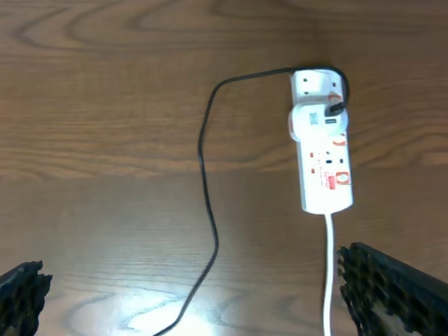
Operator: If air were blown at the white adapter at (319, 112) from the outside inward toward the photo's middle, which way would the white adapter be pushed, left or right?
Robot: Left
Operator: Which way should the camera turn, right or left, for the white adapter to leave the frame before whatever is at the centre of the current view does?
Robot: Left
